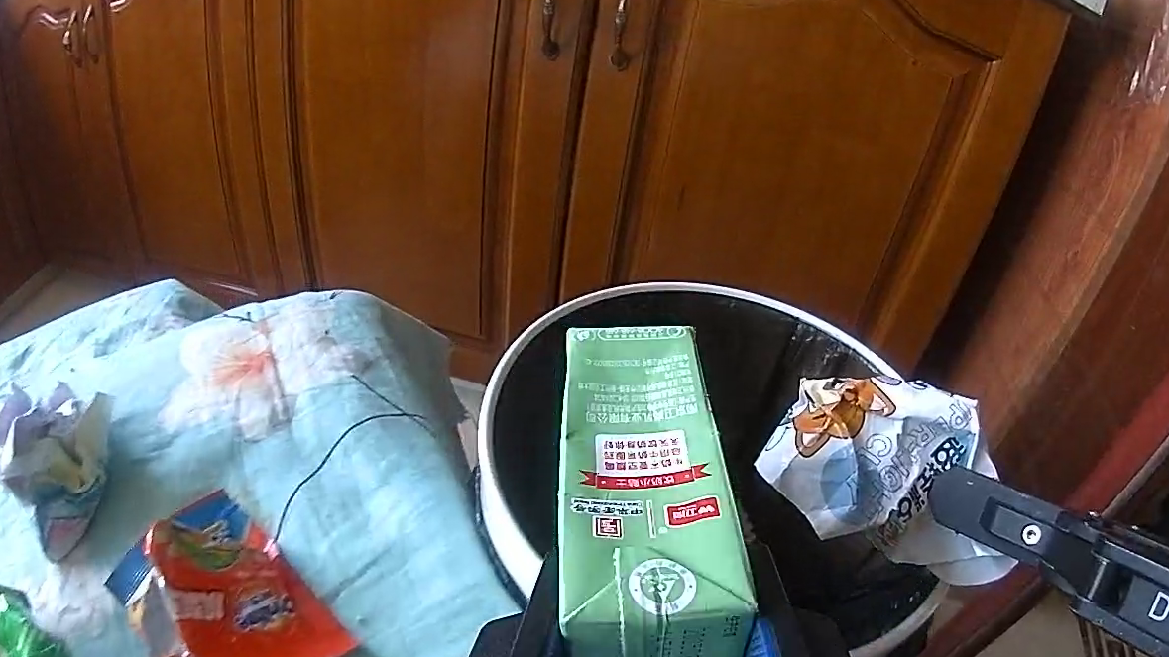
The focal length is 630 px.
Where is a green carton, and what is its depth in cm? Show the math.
Pixel: (644, 515)
Endpoints: (558, 527), (742, 527)
Size in the image = 742 - 558 = 184 px
True size ≈ 3.4 cm
Distance from the camera = focal length · true size / size in the image = 630 · 3.4 / 184 = 11.6 cm
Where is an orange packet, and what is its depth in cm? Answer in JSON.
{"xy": [243, 600], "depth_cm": 15.9}
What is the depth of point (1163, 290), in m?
0.440
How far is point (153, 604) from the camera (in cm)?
14.6
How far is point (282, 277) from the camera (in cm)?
79.1
